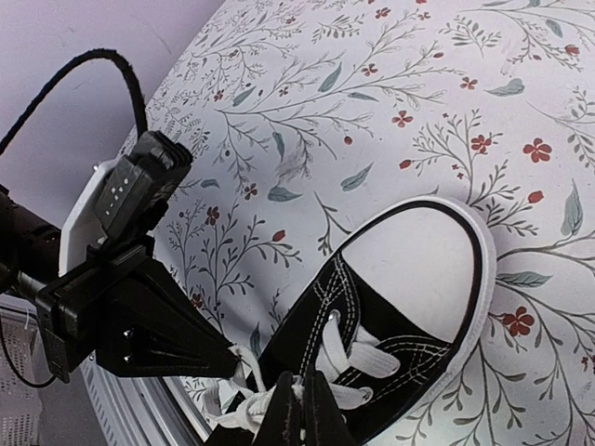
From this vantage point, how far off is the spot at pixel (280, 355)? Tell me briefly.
Maybe 163 millimeters.
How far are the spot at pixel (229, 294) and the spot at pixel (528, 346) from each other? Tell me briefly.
roughly 203 millimeters
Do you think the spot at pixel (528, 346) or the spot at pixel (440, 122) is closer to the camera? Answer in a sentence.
The spot at pixel (528, 346) is closest.
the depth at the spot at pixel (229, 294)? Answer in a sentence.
It's about 235 millimeters away.
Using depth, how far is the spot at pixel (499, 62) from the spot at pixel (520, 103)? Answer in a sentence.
That's roughly 39 millimeters.
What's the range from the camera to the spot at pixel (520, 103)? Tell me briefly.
Roughly 156 millimeters from the viewpoint.
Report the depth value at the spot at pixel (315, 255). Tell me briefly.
Maybe 205 millimeters.
